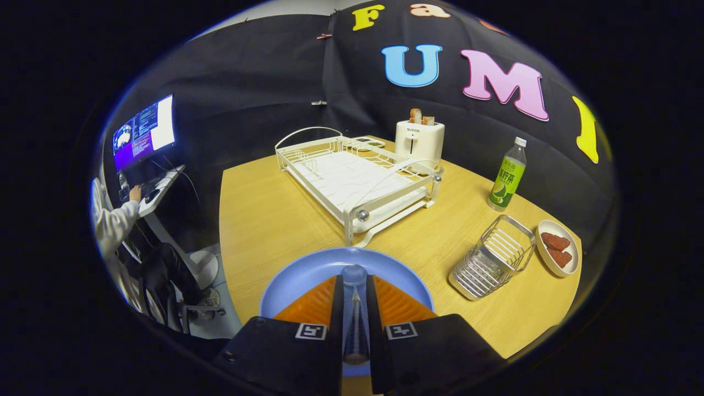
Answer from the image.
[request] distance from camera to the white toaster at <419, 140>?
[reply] 41.5 cm
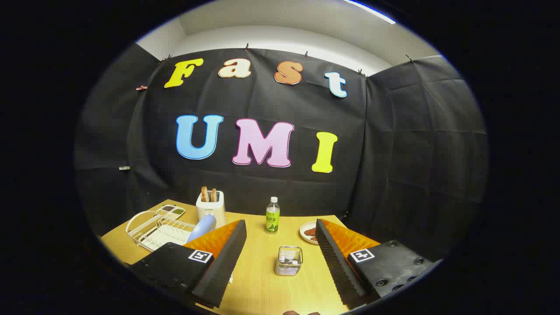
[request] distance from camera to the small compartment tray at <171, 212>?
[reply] 53.1 cm
